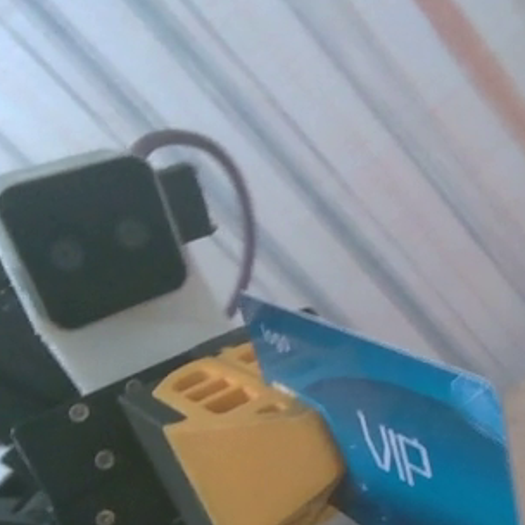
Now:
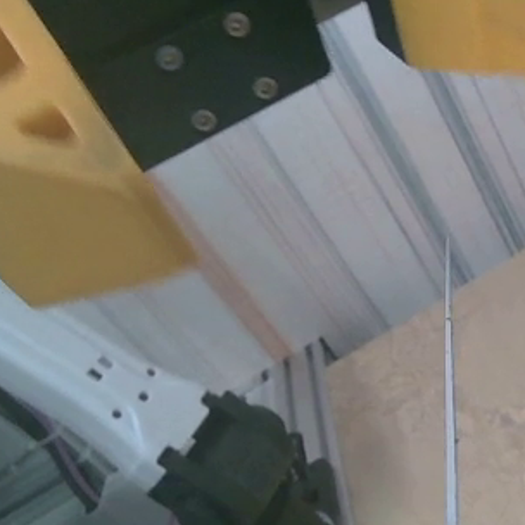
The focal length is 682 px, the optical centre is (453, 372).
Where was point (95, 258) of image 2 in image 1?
moved
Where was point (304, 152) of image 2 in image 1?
hidden
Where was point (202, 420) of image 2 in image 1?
out of view
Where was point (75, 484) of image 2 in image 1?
out of view
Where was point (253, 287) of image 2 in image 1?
hidden
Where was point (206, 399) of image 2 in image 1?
out of view
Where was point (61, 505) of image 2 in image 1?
out of view
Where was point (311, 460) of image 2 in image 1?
out of view
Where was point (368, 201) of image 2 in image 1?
hidden
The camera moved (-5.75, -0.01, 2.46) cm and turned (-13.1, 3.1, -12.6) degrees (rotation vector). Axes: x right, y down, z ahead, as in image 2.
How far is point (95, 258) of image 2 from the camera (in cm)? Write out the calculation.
Match in image 1: it moved, so can't triangulate
Depth by eye ~ 9.0 cm
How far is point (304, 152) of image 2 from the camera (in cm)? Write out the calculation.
Match in image 1: hidden, so can't triangulate
Depth by eye ~ 67.8 cm
